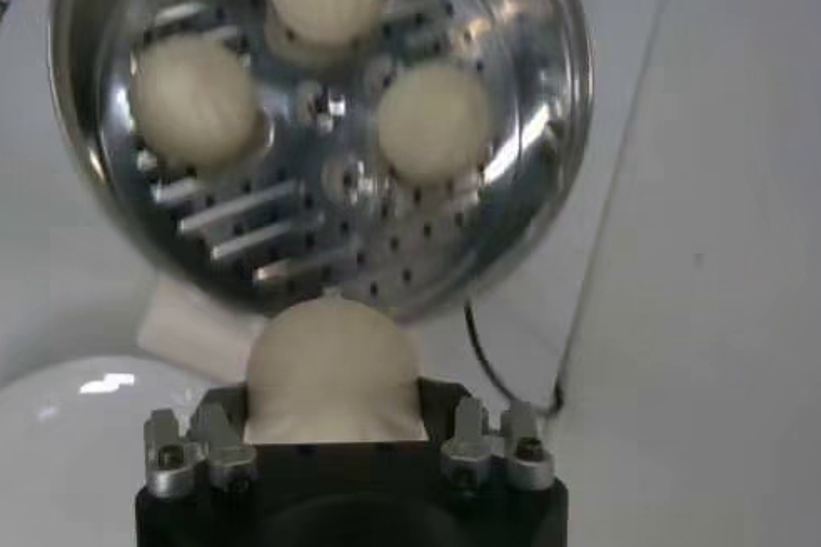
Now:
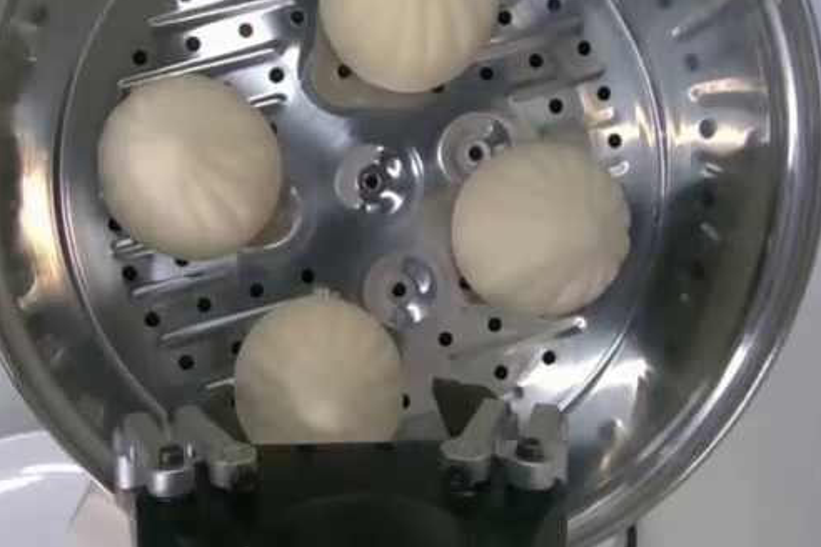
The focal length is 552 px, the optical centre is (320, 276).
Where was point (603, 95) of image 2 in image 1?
[467, 37]
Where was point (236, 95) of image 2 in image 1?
[223, 53]
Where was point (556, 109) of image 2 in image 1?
[437, 49]
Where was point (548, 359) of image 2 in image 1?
[457, 218]
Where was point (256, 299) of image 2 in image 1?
[247, 193]
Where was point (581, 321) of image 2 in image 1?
[474, 186]
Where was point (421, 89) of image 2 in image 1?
[343, 41]
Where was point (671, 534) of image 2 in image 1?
[589, 392]
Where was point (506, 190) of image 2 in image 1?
[406, 89]
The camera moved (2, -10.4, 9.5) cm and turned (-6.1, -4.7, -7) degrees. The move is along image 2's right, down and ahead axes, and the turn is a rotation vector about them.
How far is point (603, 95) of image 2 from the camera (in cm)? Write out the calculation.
In image 1: (467, 37)
Lens distortion: small
With the camera's turn undone = (467, 37) rotated by (6.1, 4.7, 7) degrees = (561, -20)
Parallax in y = -20 - 95 = -115 px
Pixels from centre = -20 - 276 = -296 px
Depth = (focal length × move down - pixels from centre × move ahead) / parallax = (552 × (-10.4) - (-296) × 9.5) / (-115) = (-5740.8 - (-2812)) / (-115) = -2928.8 / (-115) = 25.5 cm
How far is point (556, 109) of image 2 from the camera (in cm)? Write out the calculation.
In image 1: (437, 49)
Lens distortion: small
With the camera's turn undone = (437, 49) rotated by (6.1, 4.7, 7) degrees = (525, -9)
Parallax in y = -9 - 109 = -118 px
Pixels from centre = -9 - 276 = -285 px
Depth = (focal length × move down - pixels from centre × move ahead) / parallax = (552 × (-10.4) - (-285) × 9.5) / (-118) = (-5740.8 - (-2707.5)) / (-118) = -3033.3 / (-118) = 25.7 cm
